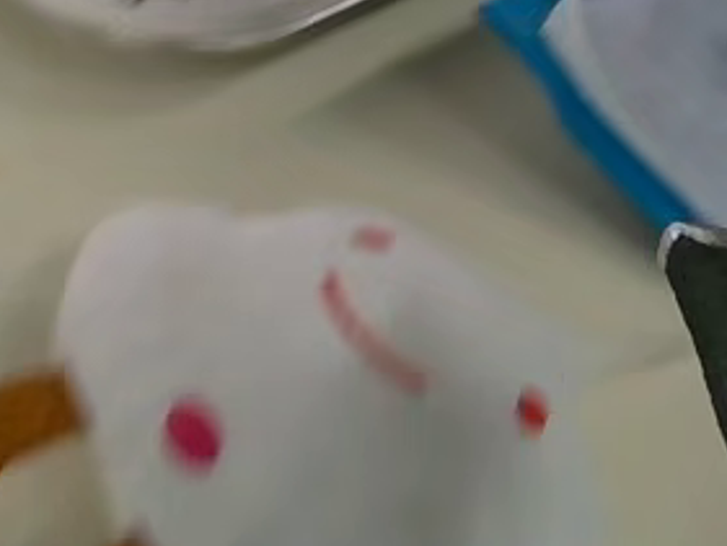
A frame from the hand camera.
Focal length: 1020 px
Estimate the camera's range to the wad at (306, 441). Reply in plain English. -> Around 131 mm.
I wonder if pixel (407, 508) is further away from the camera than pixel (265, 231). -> no
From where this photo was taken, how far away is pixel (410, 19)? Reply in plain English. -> That's 266 mm.
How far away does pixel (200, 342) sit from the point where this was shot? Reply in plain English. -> 139 mm or so.
